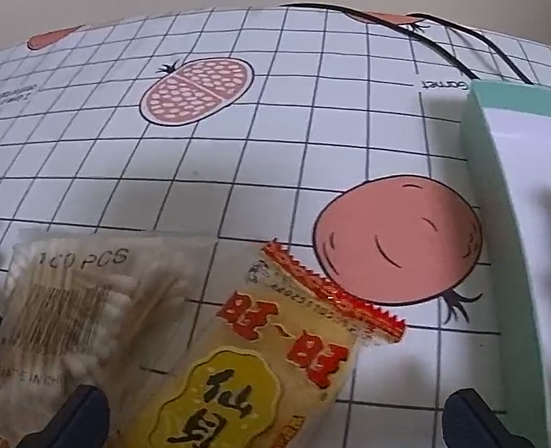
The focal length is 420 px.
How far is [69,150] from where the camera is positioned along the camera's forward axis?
0.217m

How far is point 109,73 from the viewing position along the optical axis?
26.6cm

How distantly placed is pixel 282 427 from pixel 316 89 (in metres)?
0.180

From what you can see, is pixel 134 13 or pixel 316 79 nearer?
pixel 316 79

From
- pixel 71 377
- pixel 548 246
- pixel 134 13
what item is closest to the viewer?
pixel 71 377

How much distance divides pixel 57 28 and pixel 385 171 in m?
0.366

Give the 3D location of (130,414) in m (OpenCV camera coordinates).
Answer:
(-0.048, 0.061, 0.119)

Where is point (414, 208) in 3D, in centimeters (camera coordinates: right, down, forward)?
(6.0, -0.8, 17.3)

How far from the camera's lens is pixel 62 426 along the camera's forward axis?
0.076 metres

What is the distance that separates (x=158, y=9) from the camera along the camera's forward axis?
337mm

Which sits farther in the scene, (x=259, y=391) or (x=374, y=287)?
(x=374, y=287)

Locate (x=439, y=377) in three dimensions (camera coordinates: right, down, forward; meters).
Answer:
(0.058, 0.052, 0.129)

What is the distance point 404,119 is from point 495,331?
0.121 m

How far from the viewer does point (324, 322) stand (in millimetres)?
133

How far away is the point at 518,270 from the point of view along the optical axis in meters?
0.123

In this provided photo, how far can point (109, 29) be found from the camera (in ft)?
1.030

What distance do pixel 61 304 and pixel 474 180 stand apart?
0.179 meters

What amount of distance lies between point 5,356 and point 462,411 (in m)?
0.149

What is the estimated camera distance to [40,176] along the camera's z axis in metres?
0.208

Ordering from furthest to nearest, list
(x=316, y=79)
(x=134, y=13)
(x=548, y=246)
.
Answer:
(x=134, y=13) → (x=316, y=79) → (x=548, y=246)

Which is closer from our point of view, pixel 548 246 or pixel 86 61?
pixel 548 246

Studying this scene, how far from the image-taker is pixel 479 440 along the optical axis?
7.8cm

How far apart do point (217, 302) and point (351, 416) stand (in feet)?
0.213
